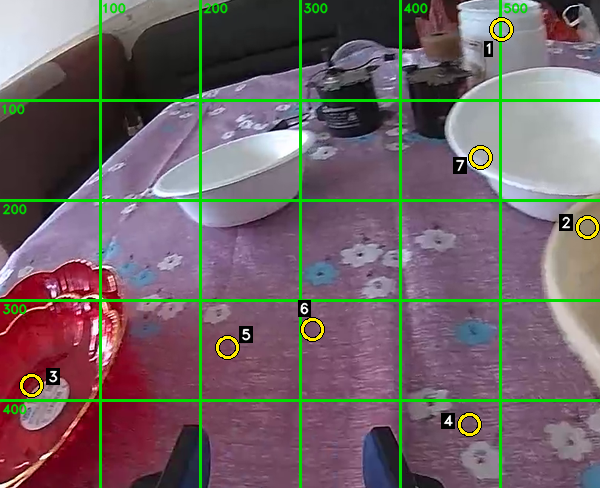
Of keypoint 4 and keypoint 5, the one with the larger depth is keypoint 5.
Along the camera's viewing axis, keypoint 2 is 20 centimetres out.
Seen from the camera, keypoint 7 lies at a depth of 28 centimetres.
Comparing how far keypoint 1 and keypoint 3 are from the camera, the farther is keypoint 1.
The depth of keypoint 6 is 25 centimetres.
